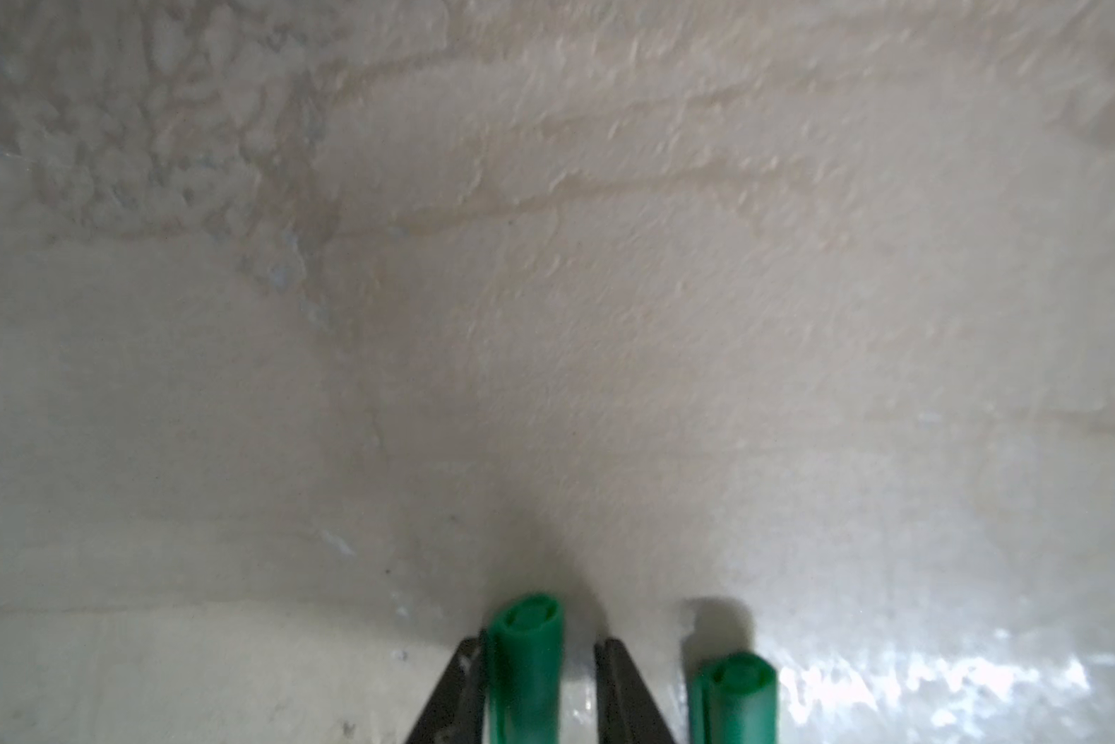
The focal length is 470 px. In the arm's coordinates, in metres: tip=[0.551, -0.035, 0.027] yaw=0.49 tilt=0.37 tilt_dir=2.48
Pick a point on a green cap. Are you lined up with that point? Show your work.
Green cap: pixel (527, 705)
Going straight down, the gripper lands at: (546, 666)
Offset right in the picture ~ -0.002 m
Offset up in the picture ~ -0.004 m
Picture right, in the arm's axes = (cos(yaw), sin(yaw)) = (cos(0.49), sin(0.49)) = (0.882, 0.471)
Picture up, in the arm's axes = (-sin(yaw), cos(yaw)) = (-0.471, 0.882)
Move = offset right * picture right + offset up * picture up = -0.002 * (0.882, 0.471) + (-0.004) * (-0.471, 0.882) = (0.000, -0.004) m
Target = tip + move = (0.551, -0.035) + (0.000, -0.004) = (0.551, -0.039) m
Distance to move = sqrt(0.000**2 + (-0.004)**2) = 0.004 m
Lined up (within 0.02 m)? 0.004 < 0.02, so yes
